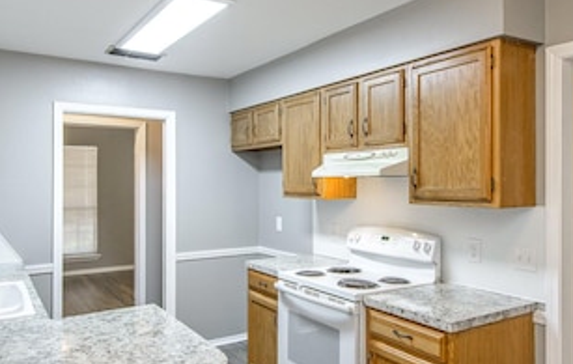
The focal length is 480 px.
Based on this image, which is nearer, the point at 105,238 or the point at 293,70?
the point at 293,70

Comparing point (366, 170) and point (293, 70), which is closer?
point (366, 170)

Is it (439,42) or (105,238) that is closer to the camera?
(439,42)

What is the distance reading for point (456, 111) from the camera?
2378 millimetres

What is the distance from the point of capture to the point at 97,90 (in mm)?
3959

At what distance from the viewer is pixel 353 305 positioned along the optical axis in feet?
7.96

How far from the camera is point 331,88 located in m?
3.27

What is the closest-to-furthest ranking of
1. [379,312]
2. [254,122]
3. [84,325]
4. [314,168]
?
[84,325] → [379,312] → [314,168] → [254,122]

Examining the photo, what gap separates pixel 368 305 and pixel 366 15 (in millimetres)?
1690

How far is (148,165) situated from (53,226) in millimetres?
1385

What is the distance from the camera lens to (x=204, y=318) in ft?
14.4

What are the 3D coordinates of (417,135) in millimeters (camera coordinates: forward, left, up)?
(2586, -709, 249)

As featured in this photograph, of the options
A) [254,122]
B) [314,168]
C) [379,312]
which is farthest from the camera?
[254,122]

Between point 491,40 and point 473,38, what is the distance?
3.6 inches

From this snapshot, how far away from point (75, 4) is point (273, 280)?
2044 millimetres

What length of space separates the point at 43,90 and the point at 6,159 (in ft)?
1.95

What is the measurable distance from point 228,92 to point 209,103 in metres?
0.23

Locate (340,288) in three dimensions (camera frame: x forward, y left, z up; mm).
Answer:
(2569, -295, -577)

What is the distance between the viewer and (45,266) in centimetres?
367

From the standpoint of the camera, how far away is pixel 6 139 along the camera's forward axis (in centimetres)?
359

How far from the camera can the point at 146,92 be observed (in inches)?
164

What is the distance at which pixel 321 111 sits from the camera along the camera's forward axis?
3.36m

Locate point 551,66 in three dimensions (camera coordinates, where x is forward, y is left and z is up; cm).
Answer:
(230, -128, 55)
